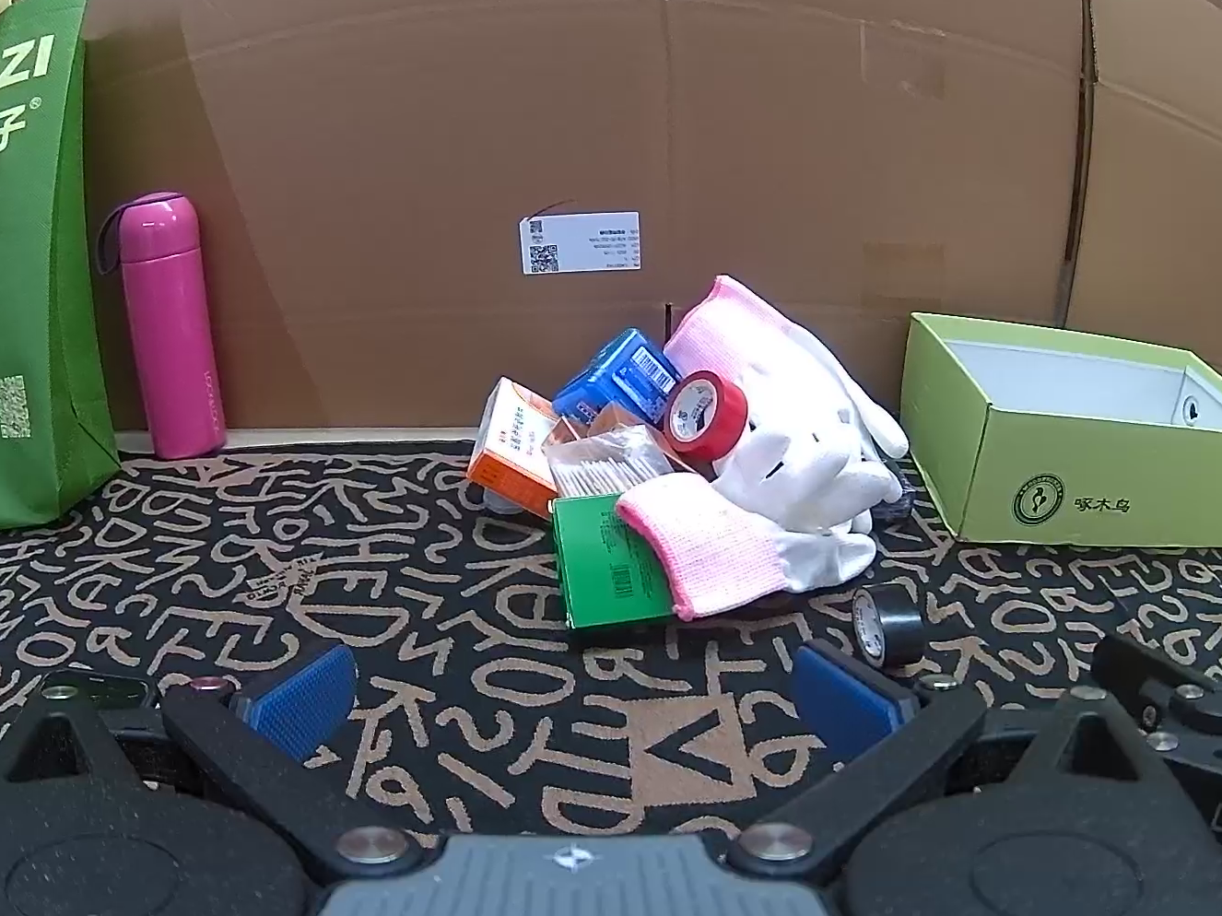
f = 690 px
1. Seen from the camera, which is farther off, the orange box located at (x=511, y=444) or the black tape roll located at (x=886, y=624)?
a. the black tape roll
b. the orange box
b
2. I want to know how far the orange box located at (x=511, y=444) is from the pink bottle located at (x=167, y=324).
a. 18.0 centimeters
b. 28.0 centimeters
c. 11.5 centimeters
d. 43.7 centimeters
b
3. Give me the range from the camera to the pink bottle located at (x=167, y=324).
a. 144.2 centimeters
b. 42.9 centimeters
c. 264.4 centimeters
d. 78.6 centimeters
b
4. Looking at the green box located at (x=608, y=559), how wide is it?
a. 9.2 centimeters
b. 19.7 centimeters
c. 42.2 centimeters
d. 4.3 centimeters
d
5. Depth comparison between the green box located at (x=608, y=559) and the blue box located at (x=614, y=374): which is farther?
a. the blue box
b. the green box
a
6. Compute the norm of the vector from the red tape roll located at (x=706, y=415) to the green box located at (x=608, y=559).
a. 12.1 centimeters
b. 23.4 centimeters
a
